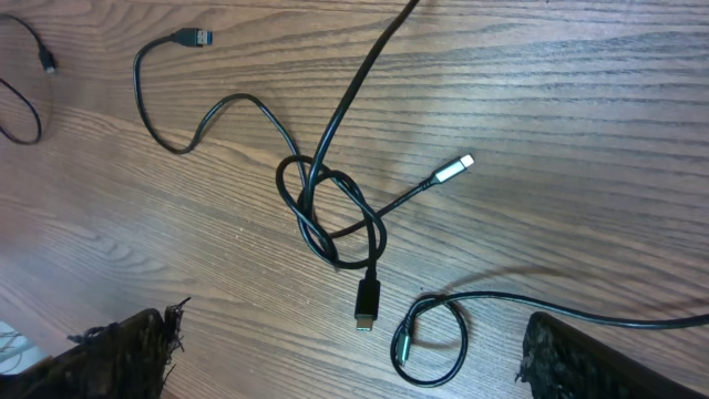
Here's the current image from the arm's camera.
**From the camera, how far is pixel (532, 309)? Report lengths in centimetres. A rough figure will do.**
26 centimetres

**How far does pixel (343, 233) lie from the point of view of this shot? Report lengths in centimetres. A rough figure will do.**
31 centimetres

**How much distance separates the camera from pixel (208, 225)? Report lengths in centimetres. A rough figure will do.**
38 centimetres

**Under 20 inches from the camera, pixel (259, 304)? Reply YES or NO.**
YES

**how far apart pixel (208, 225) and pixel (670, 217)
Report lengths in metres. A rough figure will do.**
0.38 metres

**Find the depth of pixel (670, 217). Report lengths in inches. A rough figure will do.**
8 inches

